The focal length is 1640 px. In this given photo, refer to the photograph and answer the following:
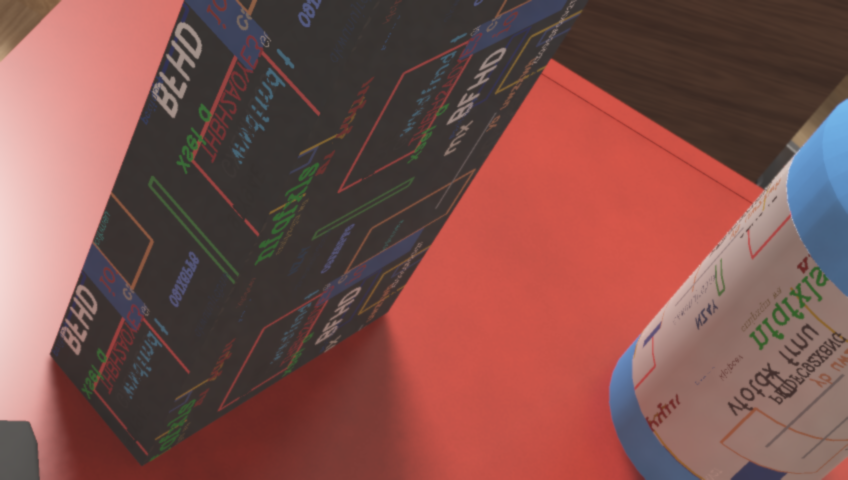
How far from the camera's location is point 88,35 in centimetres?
49.2

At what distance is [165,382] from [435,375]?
101 mm

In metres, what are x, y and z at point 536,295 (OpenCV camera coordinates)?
(0.034, 0.017, 0.498)

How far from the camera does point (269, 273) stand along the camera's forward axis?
364mm

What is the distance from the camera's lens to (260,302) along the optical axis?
0.376 m

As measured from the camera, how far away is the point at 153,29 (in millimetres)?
503

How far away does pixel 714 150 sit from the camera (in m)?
1.216

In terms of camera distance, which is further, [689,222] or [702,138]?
[702,138]

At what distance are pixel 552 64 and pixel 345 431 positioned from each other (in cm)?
17.7

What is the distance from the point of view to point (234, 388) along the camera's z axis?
0.417 m

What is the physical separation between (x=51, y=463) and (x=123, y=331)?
0.134 ft

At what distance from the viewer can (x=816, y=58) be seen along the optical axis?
1.140 metres

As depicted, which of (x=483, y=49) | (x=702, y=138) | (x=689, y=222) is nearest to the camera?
(x=483, y=49)

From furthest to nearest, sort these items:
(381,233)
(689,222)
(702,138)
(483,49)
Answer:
1. (702,138)
2. (689,222)
3. (381,233)
4. (483,49)

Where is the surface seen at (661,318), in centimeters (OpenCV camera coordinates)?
(6.8, 2.2, 46.7)

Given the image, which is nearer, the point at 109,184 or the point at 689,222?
the point at 109,184

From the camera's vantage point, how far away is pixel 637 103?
1.178 meters

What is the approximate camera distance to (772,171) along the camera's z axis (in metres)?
1.745

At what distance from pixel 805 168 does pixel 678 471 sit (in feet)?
0.334

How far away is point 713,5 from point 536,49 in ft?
2.475

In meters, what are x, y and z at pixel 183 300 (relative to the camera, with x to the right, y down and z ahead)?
(-0.054, 0.014, 0.368)

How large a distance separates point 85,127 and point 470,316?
12.4 centimetres
